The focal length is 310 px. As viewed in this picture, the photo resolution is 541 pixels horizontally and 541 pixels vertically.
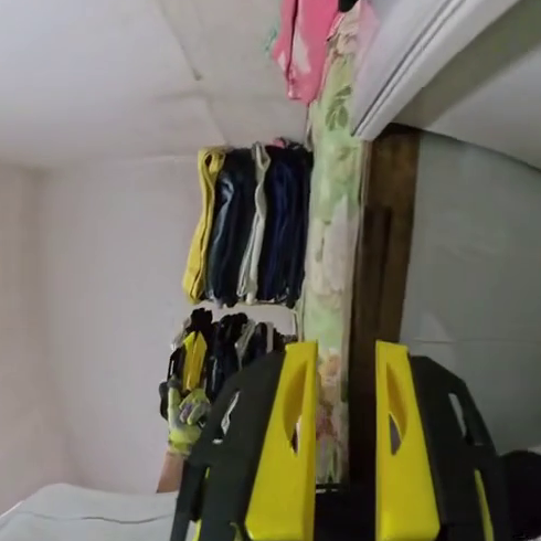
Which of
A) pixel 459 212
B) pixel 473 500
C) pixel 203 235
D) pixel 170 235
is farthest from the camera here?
pixel 170 235

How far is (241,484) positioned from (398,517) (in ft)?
0.121

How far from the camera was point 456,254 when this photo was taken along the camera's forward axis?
323mm

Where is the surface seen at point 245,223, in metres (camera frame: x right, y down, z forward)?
(-0.043, -0.080, 0.542)

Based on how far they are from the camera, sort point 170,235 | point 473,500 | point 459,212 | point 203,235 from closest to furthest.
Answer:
point 473,500
point 459,212
point 203,235
point 170,235

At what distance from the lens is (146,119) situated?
126.1 centimetres

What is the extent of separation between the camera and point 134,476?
5.809ft

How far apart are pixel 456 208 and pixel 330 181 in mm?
157

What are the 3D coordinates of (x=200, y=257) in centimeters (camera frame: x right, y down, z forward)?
(-12.4, -2.5, 56.0)

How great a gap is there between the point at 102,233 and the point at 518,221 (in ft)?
6.097

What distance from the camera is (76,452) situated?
1.797m

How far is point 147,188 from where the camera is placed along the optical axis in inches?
64.99

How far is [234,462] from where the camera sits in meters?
0.067

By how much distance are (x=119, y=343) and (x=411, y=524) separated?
6.265 ft

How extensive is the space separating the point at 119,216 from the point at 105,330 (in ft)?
2.054

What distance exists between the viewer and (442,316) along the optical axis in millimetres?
329

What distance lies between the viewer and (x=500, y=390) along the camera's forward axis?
13.34 inches

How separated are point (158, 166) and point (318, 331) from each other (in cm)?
152.4

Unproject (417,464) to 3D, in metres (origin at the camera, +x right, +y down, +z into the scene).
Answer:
(0.034, 0.045, 0.058)

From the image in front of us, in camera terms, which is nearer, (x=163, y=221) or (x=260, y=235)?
(x=260, y=235)

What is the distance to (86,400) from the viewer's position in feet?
5.737

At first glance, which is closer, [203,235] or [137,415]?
[203,235]
